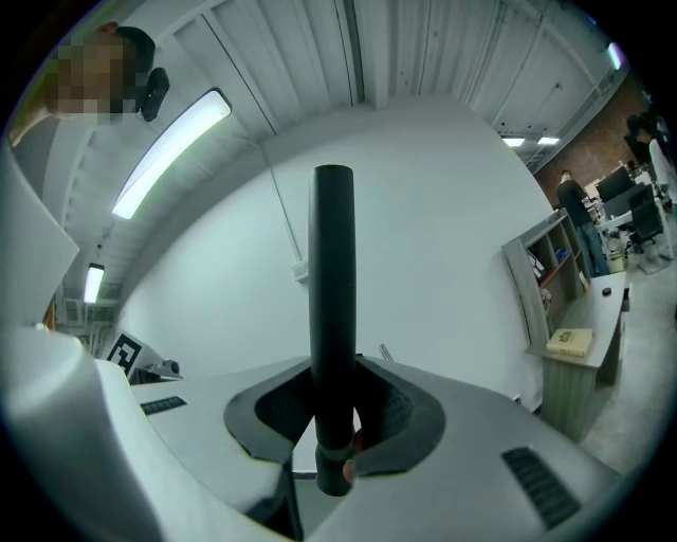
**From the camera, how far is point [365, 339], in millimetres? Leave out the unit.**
734

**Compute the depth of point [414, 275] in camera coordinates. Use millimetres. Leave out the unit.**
748

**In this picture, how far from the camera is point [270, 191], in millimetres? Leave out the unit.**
957

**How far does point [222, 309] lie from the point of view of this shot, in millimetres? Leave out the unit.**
874

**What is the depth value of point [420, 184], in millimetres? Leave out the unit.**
814

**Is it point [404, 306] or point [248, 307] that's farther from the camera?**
point [248, 307]

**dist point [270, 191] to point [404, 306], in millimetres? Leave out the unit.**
1080

